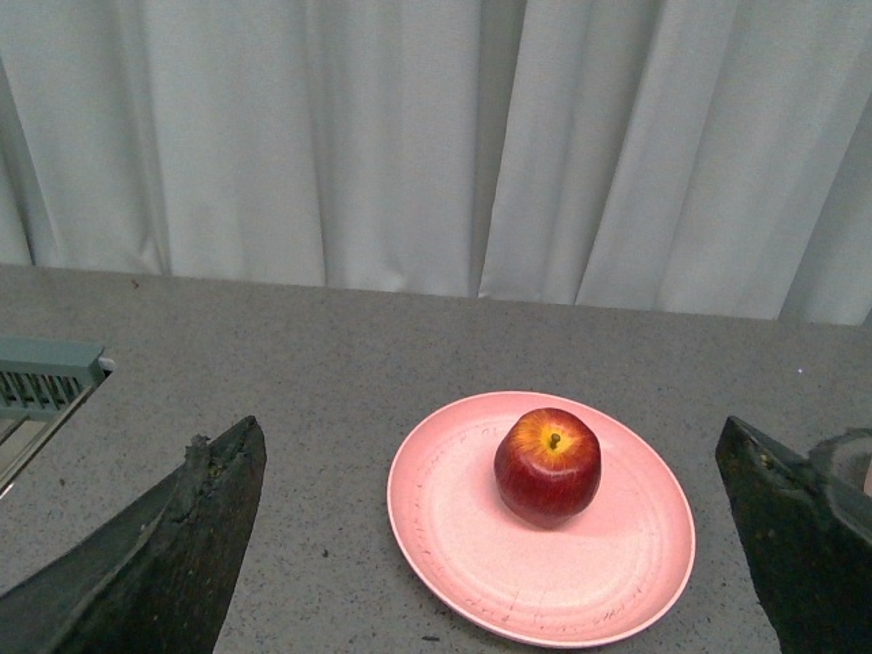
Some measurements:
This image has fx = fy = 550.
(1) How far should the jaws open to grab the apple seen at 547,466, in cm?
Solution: Roughly 7.5 centimeters.
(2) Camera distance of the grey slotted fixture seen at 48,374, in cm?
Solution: I'd estimate 57.2 centimeters.
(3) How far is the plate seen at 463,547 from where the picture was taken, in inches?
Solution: Around 15.5 inches.
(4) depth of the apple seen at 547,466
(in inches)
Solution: About 14.9 inches from the camera.
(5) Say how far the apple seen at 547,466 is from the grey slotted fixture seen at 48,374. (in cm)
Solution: It's about 52.8 centimeters.
